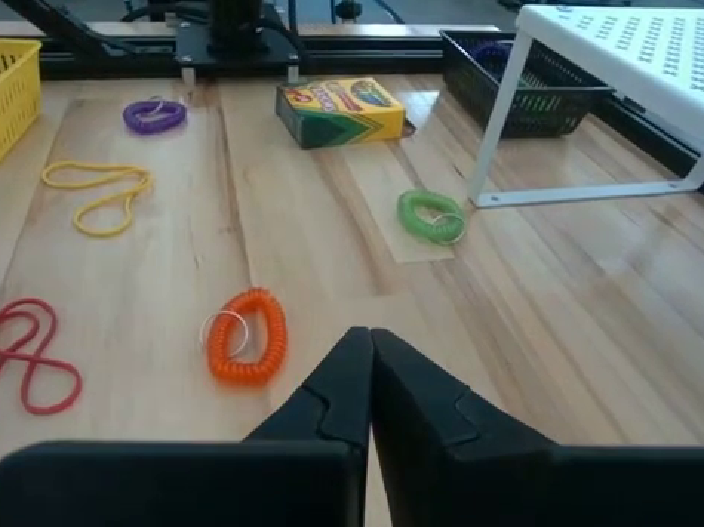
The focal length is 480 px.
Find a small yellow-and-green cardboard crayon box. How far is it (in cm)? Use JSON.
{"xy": [337, 110], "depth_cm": 40.4}
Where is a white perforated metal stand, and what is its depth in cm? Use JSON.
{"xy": [689, 68], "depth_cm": 21.6}
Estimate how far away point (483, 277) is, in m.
0.306
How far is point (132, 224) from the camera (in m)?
0.318
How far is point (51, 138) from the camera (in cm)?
38.8
